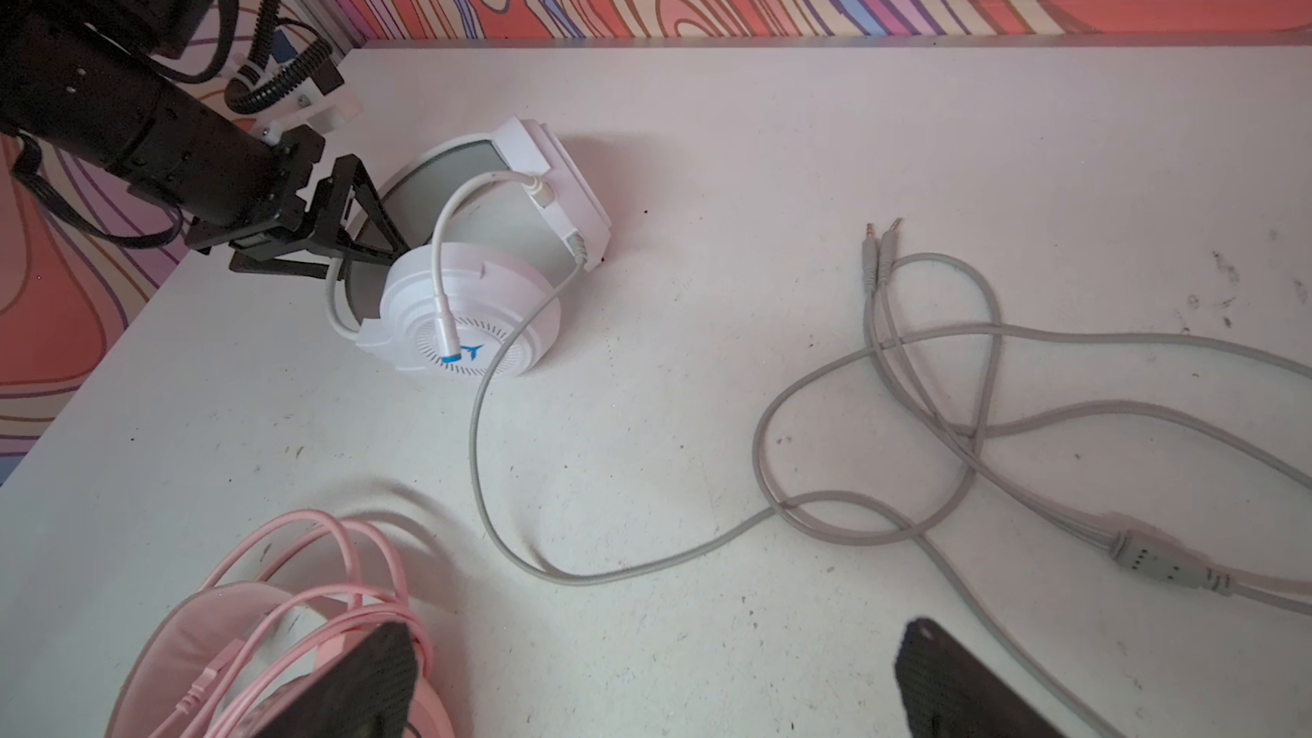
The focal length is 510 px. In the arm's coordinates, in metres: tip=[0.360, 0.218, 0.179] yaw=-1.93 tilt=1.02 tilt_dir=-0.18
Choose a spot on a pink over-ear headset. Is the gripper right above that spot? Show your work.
Pink over-ear headset: at (173, 730)
Spot straight below the gripper: (750, 663)
Gap right in the image ≈ -0.296 m
Gap up in the image ≈ -0.026 m
Image right, in the arm's axes = (cos(yaw), sin(yaw)) = (cos(-1.93), sin(-1.93)) = (-0.352, -0.936)
Image up, in the arm's axes = (-sin(yaw), cos(yaw)) = (0.936, -0.352)
Move = gap right × image right + gap up × image up = -0.296 × (-0.352, -0.936) + (-0.026) × (0.936, -0.352) = (0.080, 0.286) m
New position = tip + move = (0.360, 0.218) + (0.080, 0.286) = (0.440, 0.504) m
Length of the move = √(0.080² + 0.286²) = 0.297 m
Lined up (within 0.02 m)? 0.297 ≥ 0.02, so no
